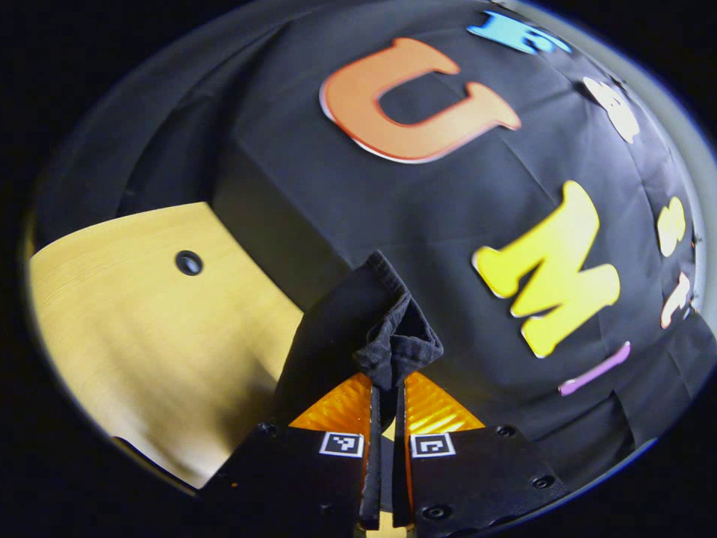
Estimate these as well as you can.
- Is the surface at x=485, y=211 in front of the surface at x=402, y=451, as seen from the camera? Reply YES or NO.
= NO
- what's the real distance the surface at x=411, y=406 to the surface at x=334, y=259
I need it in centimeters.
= 33.1
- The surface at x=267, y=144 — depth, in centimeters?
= 35.1
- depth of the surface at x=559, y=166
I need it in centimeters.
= 27.4
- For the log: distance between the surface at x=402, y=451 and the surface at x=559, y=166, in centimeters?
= 49.2
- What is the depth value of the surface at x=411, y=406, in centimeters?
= 8.9
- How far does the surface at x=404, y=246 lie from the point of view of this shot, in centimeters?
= 37.7
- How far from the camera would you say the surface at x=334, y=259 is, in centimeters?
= 40.3
